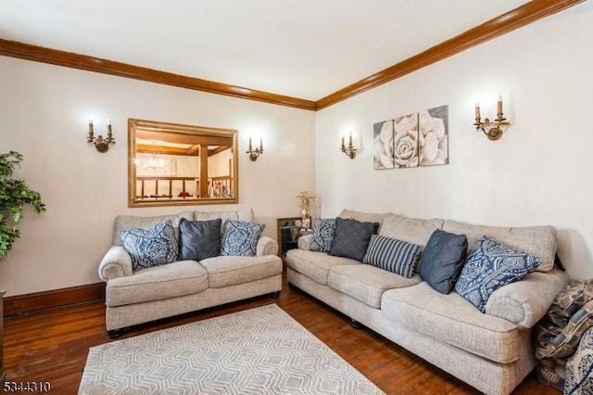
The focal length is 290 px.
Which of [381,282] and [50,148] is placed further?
[50,148]

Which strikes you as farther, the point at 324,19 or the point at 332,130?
the point at 332,130

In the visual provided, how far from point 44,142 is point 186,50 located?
1739 millimetres

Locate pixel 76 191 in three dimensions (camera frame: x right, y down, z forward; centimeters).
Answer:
(-237, -6, 312)

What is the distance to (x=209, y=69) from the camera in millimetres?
3434

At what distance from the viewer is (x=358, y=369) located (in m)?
2.03

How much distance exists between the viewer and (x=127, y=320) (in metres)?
2.47

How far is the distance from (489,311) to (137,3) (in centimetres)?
328

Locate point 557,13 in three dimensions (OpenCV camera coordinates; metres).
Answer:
(1.95, -1.37, 2.17)

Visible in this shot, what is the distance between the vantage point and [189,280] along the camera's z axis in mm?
2697

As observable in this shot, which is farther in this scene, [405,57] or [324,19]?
[405,57]

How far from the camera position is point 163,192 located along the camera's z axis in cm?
360

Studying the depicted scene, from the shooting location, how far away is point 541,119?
2275mm

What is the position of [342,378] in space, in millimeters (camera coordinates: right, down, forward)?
(304, 1199, 1924)

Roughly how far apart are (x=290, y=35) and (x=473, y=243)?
7.95 feet

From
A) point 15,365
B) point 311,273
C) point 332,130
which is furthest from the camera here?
point 332,130

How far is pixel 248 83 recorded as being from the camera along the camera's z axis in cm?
389

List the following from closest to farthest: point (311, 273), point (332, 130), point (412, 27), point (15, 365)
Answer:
point (15, 365)
point (412, 27)
point (311, 273)
point (332, 130)

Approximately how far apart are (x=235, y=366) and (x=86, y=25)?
10.1ft

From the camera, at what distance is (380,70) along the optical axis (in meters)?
3.51

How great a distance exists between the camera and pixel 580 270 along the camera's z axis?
2105mm

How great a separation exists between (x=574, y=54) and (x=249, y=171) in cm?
345

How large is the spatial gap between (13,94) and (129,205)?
1488 mm
